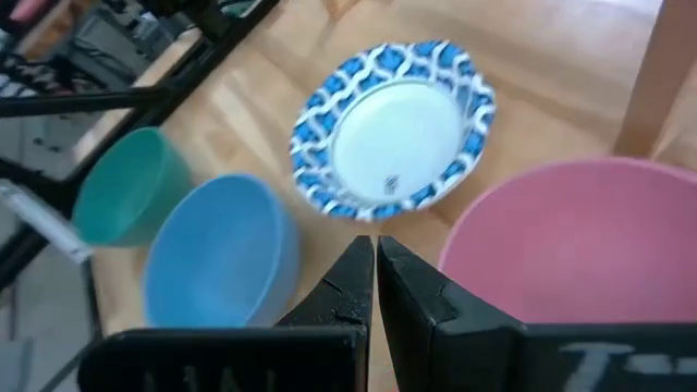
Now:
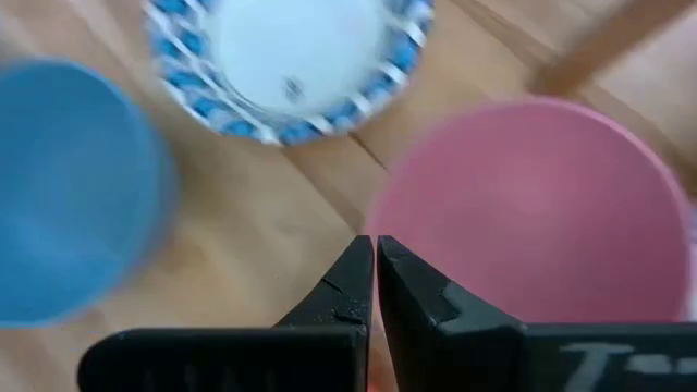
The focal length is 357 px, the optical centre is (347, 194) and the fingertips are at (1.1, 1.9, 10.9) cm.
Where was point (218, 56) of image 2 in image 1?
[336, 164]
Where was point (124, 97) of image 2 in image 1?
[270, 195]
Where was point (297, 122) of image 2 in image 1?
[386, 202]
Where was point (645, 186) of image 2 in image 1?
out of view
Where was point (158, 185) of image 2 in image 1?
[281, 250]
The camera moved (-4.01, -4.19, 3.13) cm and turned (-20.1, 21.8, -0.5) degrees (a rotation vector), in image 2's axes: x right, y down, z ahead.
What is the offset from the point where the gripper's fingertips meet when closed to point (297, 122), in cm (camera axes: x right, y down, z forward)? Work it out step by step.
Same point in image 1: (386, 202)
Lens distortion: small
Corrected for the turn = (386, 202) rotated by (20.1, -21.8, 0.5) degrees = (245, 69)
Disparity in y = 69 - 122 = -53 px
Pixels from centre = 69 - 194 = -125 px
Depth = (focal length * move down - pixels from centre * move ahead) / disparity = (357 * (-4.19) - (-125) * 3.13) / (-53) = (-1495.83 - (-391.25)) / (-53) = -1104.58 / (-53) = 20.8 cm
Right of the camera = (x - centre x) * depth / focal length = (297 - 347) * 20.8 / 357 = -2.9 cm
Down from the camera = (y - centre y) * depth / focal length = (122 - 194) * 20.8 / 357 = -4.2 cm
Offset = (right, down, depth) - fingertips = (-2.9, -4.2, 20.8) - (1.1, 1.9, 10.9) = (-4.0, -6.1, 9.9) cm
Between the fingers? no
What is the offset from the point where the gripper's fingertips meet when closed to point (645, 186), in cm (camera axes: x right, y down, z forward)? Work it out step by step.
Same point in image 1: out of view, so can't triangulate
Depth: about 16.5 cm
Right of the camera: about 14.0 cm
Down from the camera: about -0.4 cm
Offset = (right, down, depth) - fingertips = (14.0, -0.4, 16.5) - (1.1, 1.9, 10.9) = (12.9, -2.3, 5.6) cm
Between the fingers? no
